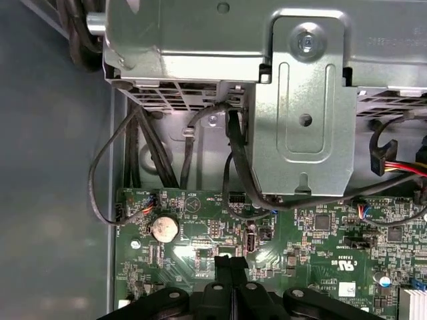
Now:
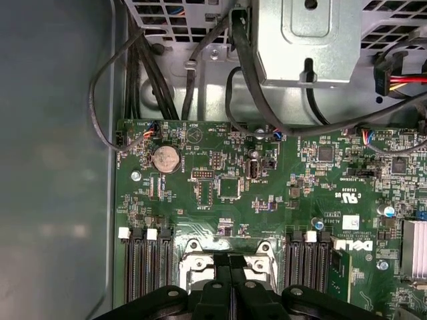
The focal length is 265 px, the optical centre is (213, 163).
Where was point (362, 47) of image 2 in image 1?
[358, 116]
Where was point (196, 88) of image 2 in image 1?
[195, 152]
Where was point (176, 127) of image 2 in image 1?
[175, 196]
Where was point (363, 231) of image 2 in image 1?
[360, 297]
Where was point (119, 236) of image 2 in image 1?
[119, 305]
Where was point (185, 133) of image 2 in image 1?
[183, 202]
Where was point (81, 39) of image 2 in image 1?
[80, 132]
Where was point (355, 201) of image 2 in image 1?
[352, 269]
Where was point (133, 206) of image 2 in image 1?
[132, 273]
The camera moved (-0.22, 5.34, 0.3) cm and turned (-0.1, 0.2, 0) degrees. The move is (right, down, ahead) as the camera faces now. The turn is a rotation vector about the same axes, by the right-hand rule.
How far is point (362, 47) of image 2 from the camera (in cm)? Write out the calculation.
In image 1: (358, 116)
Lens distortion: small
Without the rotation = (358, 116) rotated by (0.1, -0.2, 0) degrees = (357, 116)
Parallax in y = 116 − 47 = 69 px
Pixels from centre = 116 − 163 = -47 px
Depth = (focal length × move down − pixels from centre × move ahead) / parallax = (265 × 5.34 − (-47) × 0.3) / 69 = (1415.1 − (-14.1)) / 69 = 1429.2 / 69 = 20.7 cm
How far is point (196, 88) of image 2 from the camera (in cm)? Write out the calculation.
In image 1: (195, 152)
Lens distortion: small
Without the rotation = (195, 152) rotated by (0.1, -0.2, 0) degrees = (194, 152)
Parallax in y = 152 − 88 = 64 px
Pixels from centre = 152 − 163 = -11 px
Depth = (focal length × move down − pixels from centre × move ahead) / parallax = (265 × 5.34 − (-11) × 0.3) / 64 = (1415.1 − (-3.3)) / 64 = 1418.4 / 64 = 22.2 cm
